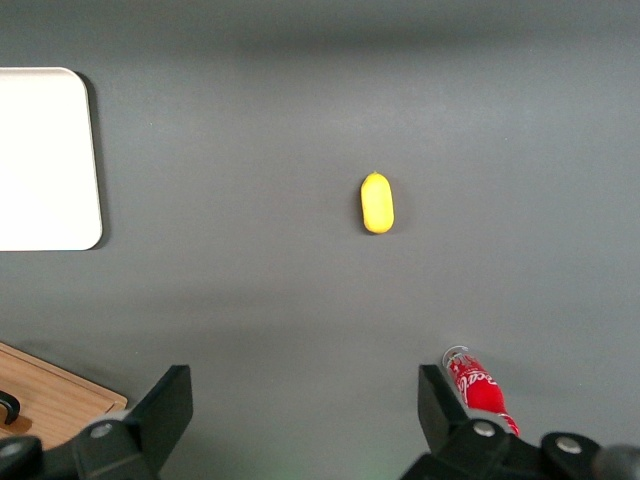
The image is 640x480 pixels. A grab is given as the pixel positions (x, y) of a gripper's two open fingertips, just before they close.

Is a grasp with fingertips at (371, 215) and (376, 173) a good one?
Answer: No

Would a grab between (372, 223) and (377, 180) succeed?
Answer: No

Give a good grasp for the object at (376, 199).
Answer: [[353, 205], [395, 199]]

